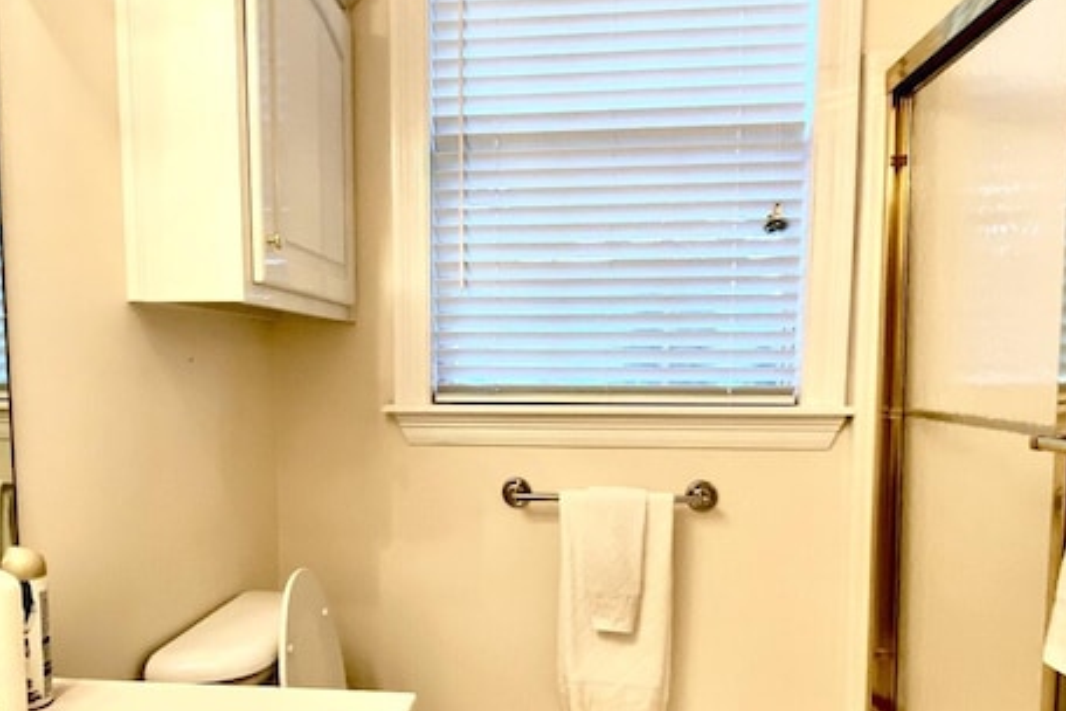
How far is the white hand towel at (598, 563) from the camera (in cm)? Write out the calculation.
Opposite edges: (604, 489), (604, 636)
True size ≈ 33.0 cm
Size in the image = 636 - 489 = 147 px
Focal length ≈ 830 px
Depth = focal length * true size / size in the image = 830 * 33.0 / 147 = 186.3 cm
